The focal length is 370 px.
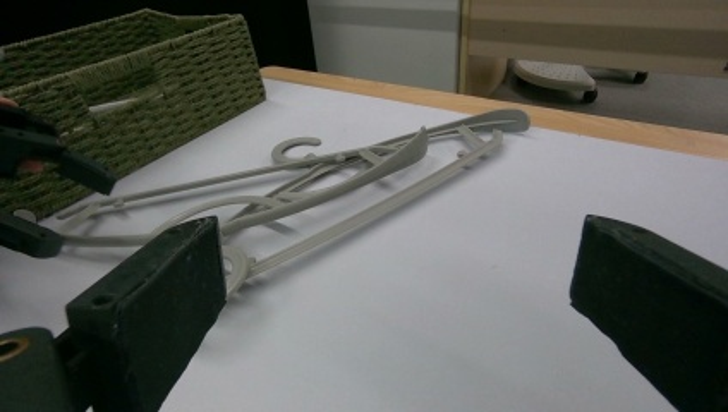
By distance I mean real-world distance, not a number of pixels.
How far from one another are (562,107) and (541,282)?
168.3cm

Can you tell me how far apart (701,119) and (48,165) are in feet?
6.62

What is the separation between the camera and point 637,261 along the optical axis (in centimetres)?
7.2

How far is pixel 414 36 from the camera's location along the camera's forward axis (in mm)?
1508

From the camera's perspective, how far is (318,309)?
10.31 inches

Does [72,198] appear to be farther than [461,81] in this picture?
No

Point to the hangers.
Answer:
(361, 184)

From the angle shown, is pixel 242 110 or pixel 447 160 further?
pixel 242 110

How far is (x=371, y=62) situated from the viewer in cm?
166.6

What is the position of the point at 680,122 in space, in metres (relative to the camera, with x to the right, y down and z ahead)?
(1.259, -0.328, 1.469)

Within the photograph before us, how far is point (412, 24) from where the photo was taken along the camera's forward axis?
1487 mm

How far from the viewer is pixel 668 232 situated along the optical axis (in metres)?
0.28

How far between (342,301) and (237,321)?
74 millimetres

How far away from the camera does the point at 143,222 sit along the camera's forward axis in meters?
0.36

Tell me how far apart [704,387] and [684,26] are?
4.733 feet

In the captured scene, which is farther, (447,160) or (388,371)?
(447,160)

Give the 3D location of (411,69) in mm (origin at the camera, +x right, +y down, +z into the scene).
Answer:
(204, -582, 1594)

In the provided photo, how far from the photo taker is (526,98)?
178.5cm
